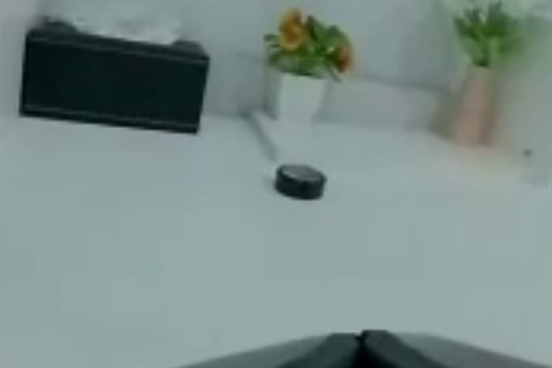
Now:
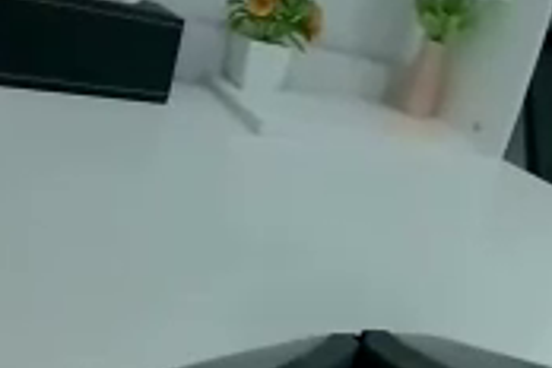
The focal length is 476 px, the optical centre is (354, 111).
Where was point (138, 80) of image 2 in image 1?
[170, 113]
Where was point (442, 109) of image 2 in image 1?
[492, 136]
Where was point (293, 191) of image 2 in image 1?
[281, 214]
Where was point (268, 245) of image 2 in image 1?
[223, 260]
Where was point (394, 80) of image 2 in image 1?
[443, 109]
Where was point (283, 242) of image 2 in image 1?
[241, 258]
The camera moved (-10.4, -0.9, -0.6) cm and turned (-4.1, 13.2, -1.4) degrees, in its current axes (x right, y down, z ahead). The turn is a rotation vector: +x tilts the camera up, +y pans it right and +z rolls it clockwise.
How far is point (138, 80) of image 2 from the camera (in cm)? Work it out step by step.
In image 1: (170, 113)
Lens distortion: too large to triangulate
Estimated depth ~ 48.4 cm
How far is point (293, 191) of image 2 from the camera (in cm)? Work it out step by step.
In image 1: (281, 214)
Lens distortion: small
With the camera's turn undone = (281, 214) rotated by (4.1, -13.2, 1.4) degrees = (162, 181)
Disparity in x = 162 - 293 = -131 px
Pixels from centre = 162 - 354 = -192 px
Depth = (focal length * move right - pixels from centre * move ahead) / disparity = (476 * (-10.4) - (-192) * (-0.6)) / (-131) = (-4950.4 - 115.2) / (-131) = -5065.6 / (-131) = 38.7 cm
